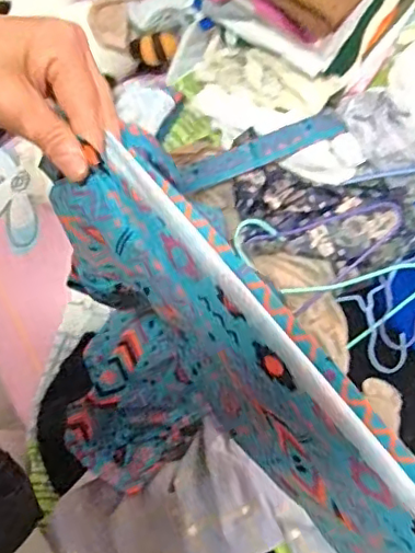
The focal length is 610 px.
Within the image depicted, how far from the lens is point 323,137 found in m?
0.73

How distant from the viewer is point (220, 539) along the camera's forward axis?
26.55 inches

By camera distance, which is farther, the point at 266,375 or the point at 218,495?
the point at 218,495

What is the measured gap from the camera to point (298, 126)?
723 millimetres

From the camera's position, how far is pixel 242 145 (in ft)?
2.36

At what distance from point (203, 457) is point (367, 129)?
0.45 metres

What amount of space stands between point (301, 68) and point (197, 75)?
0.15 m

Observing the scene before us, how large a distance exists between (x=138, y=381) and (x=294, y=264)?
229mm

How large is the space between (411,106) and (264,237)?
0.27 meters

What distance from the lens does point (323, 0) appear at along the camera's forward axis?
23.01 inches

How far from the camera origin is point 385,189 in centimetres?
78.0

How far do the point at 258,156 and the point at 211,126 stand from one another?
0.09 m

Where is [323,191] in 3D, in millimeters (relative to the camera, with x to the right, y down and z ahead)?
(145, -107, 749)

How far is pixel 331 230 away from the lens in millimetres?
746

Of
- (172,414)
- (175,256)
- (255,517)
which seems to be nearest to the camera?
(175,256)

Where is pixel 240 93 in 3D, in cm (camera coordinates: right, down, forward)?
(4.3, -23.2, 76.5)

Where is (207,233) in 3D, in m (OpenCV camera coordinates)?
(0.001, -0.025, 0.349)

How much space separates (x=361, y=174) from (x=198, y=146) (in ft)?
0.69

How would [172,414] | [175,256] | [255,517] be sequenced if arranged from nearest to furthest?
[175,256], [255,517], [172,414]

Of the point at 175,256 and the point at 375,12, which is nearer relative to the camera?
the point at 175,256

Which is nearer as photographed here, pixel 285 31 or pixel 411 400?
pixel 285 31

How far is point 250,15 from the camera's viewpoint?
2.294ft

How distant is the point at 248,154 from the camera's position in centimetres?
71.4
